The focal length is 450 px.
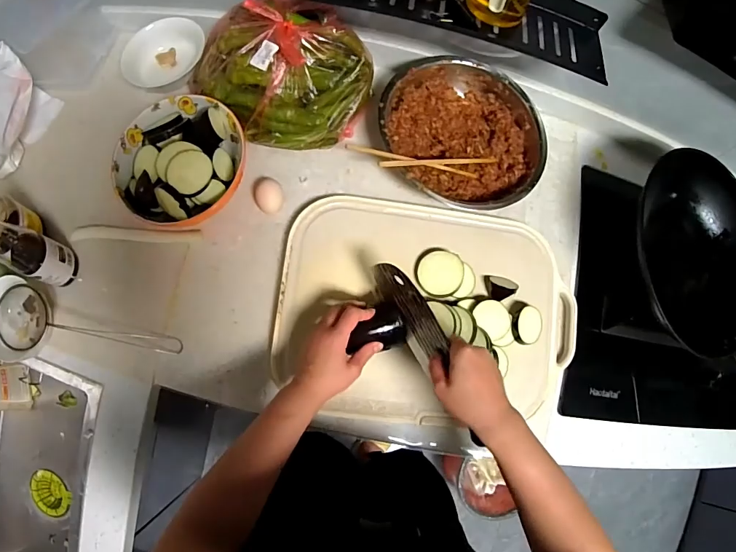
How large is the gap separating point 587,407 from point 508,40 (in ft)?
1.869

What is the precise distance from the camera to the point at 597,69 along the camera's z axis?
506 mm

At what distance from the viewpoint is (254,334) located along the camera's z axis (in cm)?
62.7

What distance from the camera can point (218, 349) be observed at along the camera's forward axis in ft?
2.024

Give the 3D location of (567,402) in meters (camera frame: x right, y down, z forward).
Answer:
(0.322, 0.203, 0.651)

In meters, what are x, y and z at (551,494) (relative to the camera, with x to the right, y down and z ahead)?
(0.182, 0.213, 0.374)

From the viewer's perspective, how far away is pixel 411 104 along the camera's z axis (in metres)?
0.676

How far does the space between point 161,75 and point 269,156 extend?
259mm

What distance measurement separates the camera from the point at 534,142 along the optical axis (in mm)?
667

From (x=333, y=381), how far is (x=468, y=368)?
15.7 centimetres

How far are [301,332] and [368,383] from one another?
116mm

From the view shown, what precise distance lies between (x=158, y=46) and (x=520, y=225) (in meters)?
0.694

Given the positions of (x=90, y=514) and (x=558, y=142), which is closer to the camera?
(x=90, y=514)

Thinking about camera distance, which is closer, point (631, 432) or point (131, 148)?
point (131, 148)

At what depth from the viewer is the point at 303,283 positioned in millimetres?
625

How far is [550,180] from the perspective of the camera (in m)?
0.720

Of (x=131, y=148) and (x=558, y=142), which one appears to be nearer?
(x=131, y=148)

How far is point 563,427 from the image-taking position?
638 millimetres

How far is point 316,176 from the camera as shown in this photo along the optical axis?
2.218ft

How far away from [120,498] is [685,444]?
3.270ft

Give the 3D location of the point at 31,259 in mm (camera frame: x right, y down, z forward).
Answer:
(-494, -20, 527)
